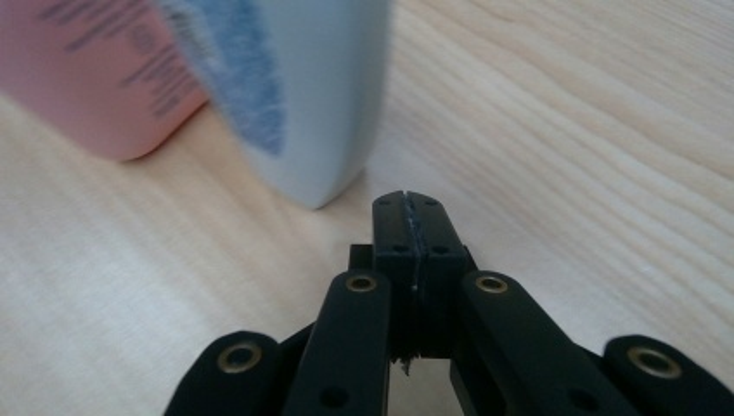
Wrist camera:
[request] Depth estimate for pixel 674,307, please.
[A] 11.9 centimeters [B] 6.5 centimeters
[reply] A
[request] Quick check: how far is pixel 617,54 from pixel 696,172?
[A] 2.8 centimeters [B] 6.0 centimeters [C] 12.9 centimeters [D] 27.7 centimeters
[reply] B
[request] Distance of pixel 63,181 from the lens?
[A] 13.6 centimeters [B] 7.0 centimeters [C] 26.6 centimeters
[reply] A
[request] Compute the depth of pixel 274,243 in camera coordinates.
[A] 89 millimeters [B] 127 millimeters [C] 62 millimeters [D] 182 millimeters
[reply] B
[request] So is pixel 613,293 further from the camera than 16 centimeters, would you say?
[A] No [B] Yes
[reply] A
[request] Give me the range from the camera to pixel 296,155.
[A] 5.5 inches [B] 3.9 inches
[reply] B
